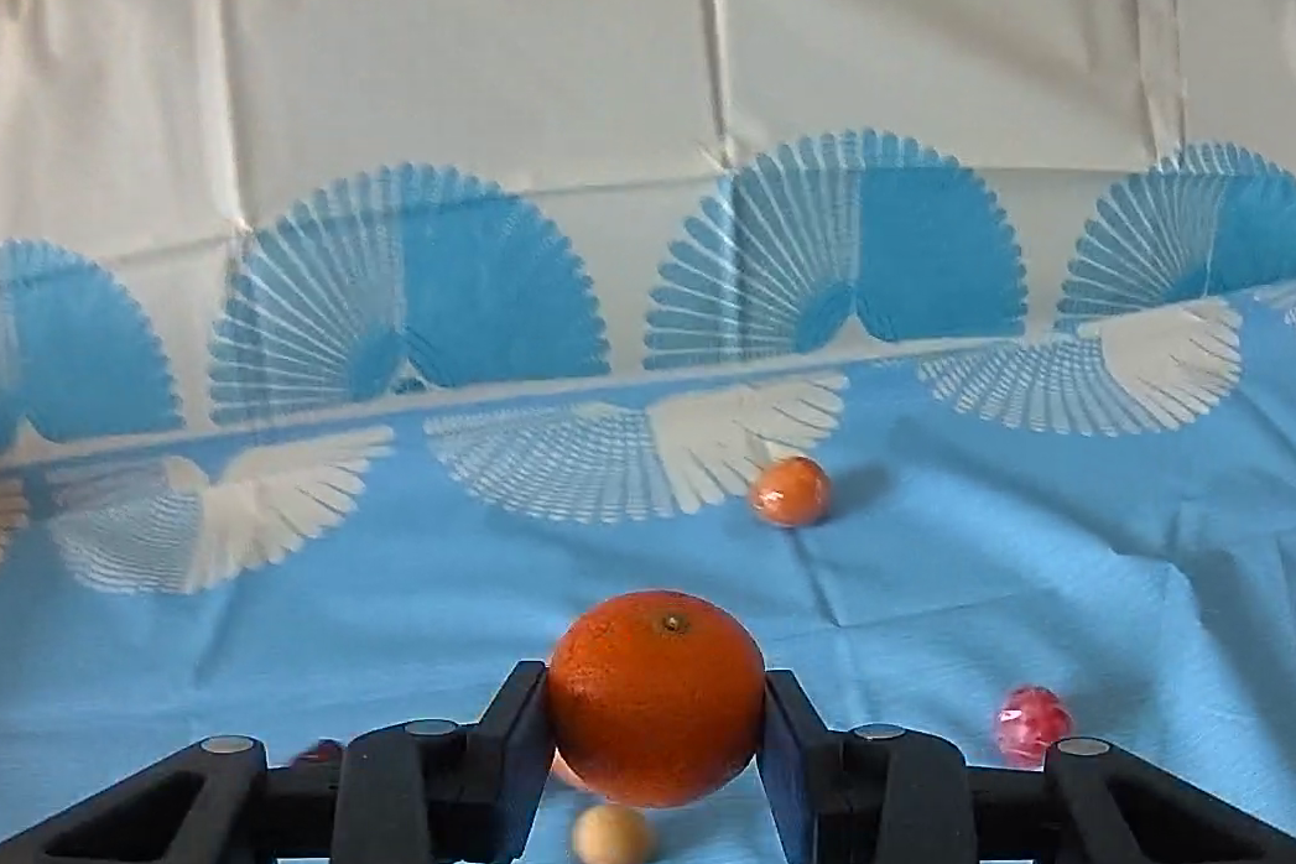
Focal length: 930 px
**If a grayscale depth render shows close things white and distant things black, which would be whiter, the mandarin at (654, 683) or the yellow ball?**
the mandarin

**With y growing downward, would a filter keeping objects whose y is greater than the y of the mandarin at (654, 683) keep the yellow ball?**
yes

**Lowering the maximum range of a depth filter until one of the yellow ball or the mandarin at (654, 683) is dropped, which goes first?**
the yellow ball

